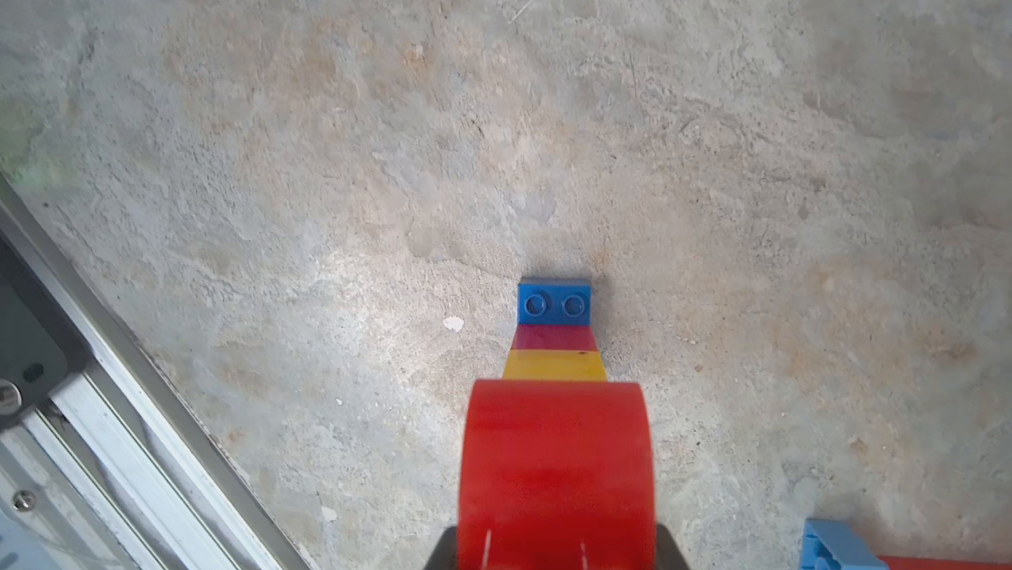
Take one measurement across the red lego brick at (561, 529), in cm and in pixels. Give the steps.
Physical span ≈ 3.0 cm
Edges: (458, 529), (654, 529)
Apparent span = 654 - 458 = 196 px
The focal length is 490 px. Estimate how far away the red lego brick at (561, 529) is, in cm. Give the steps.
Depth = focal length * physical span / apparent span = 490 * 3.0 / 196 = 7.5 cm
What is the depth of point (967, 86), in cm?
21.7
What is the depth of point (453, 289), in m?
0.229
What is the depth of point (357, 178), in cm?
22.2
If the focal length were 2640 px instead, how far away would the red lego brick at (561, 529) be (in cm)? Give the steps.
Depth = focal length * physical span / apparent span = 2640 * 3.0 / 196 = 40.4 cm
